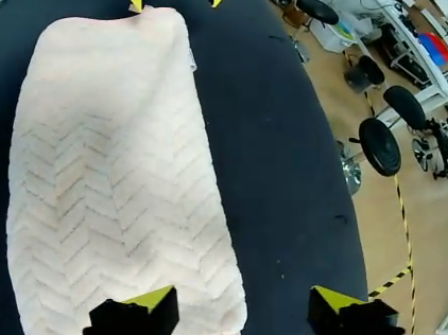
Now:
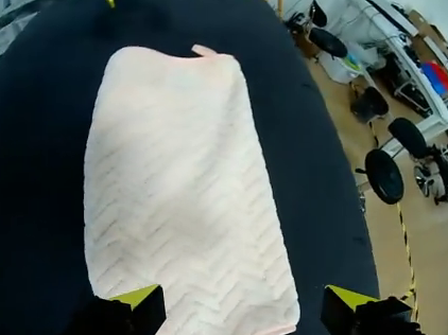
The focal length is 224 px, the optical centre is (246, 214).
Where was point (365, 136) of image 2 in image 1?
[360, 105]
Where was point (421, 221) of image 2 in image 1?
[420, 195]
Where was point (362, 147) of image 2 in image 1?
[356, 116]
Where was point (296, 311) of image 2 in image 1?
[241, 314]
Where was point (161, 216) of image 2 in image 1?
[75, 195]
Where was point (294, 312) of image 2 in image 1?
[238, 316]
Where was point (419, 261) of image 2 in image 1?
[417, 237]
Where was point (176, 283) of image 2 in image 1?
[87, 273]
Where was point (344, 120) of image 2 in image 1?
[337, 88]
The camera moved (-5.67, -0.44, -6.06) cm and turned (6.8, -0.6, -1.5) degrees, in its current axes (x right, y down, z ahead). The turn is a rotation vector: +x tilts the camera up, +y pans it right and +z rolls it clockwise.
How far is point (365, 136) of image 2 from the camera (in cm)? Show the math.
In image 1: (360, 105)
Lens distortion: too large to triangulate
Depth by eye ≈ 147.0 cm
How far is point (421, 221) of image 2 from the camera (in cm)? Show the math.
In image 1: (420, 195)
Lens distortion: too large to triangulate
Depth by eye ≈ 149.0 cm
